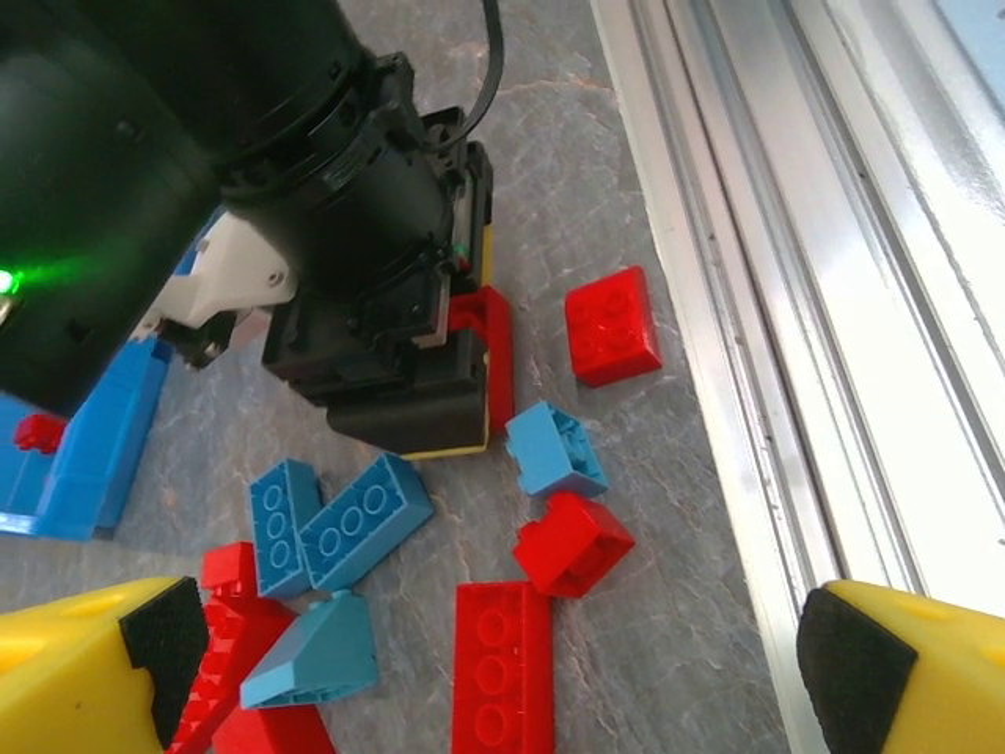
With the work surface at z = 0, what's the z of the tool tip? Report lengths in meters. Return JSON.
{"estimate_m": 0.14}
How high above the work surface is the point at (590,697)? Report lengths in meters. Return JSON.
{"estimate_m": 0.00}
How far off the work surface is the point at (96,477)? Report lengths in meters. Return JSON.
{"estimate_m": 0.03}
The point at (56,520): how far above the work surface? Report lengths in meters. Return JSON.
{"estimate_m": 0.05}
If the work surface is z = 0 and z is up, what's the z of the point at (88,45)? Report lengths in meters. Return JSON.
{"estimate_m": 0.20}
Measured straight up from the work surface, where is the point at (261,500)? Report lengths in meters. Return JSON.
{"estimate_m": 0.02}
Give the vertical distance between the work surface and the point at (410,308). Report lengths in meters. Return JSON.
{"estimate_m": 0.10}
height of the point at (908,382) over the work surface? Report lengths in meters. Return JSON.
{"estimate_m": 0.00}
